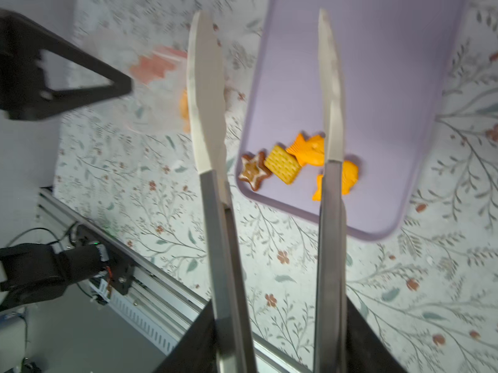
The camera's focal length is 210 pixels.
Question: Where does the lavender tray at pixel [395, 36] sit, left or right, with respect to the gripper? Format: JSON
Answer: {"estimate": "right"}

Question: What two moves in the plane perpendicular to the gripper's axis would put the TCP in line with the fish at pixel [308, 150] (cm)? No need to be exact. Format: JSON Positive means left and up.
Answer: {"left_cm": -3, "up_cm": 1}

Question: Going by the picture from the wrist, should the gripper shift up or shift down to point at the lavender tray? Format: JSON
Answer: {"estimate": "up"}

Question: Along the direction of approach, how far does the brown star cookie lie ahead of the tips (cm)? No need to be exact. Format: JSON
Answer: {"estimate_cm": 20}

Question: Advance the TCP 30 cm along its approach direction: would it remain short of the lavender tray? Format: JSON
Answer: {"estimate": false}

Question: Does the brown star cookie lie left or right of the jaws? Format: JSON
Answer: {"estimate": "left"}

